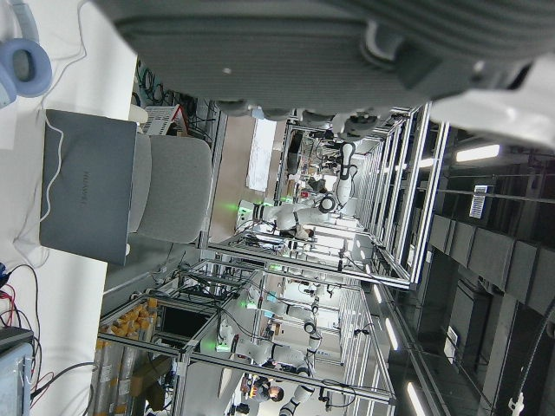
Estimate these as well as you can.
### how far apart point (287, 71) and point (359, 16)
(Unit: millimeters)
25 millimeters

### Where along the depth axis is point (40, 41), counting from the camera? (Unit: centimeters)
81.9 centimeters

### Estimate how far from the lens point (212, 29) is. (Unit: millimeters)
92 millimeters

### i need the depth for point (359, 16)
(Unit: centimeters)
8.4 centimeters

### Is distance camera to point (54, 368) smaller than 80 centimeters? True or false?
false

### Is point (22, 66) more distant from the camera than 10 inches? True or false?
true

